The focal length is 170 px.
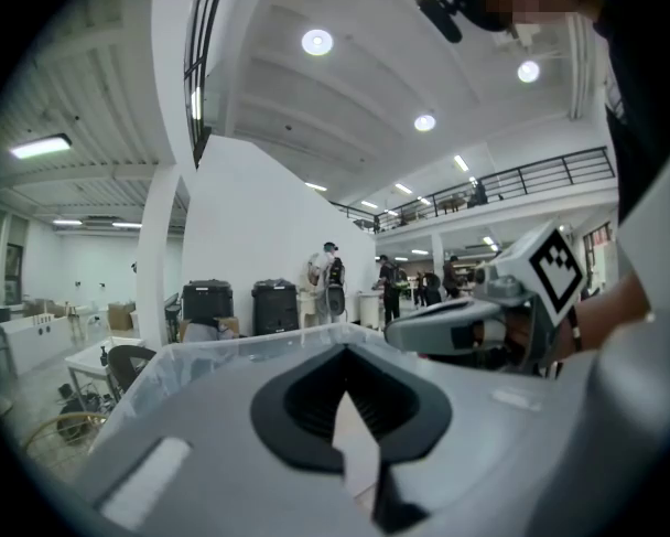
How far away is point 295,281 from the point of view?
9.681 ft

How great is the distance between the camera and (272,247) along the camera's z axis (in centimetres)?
274.2

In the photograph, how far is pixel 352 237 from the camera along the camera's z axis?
12.628 feet

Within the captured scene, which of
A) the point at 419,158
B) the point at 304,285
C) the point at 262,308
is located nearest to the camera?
the point at 262,308

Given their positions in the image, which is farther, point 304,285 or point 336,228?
point 336,228

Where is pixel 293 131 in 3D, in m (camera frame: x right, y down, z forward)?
(-1.466, -4.690, 4.644)

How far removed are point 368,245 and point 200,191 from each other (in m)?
3.72

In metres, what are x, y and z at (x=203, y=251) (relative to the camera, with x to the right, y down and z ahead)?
(-1.962, -0.231, 2.114)

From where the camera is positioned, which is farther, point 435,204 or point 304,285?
point 435,204

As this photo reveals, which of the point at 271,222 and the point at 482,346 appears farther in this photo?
the point at 271,222

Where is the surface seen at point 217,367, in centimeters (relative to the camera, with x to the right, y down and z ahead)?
(-33.5, 28.5, 38.2)

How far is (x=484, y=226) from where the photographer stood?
11.486ft

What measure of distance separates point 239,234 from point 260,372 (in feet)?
8.27

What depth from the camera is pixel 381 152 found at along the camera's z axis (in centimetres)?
555.6

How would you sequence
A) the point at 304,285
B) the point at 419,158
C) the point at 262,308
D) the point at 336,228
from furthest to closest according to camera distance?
the point at 419,158, the point at 336,228, the point at 304,285, the point at 262,308

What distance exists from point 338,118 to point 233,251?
5190mm

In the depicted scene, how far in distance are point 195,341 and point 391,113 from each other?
671.8cm

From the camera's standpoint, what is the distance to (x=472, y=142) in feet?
11.69

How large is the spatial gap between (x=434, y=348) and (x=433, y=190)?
31.638 ft

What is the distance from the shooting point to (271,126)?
4.30 meters

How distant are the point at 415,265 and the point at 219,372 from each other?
907.6cm

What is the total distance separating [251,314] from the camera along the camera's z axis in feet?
8.04

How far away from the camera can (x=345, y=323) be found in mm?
649
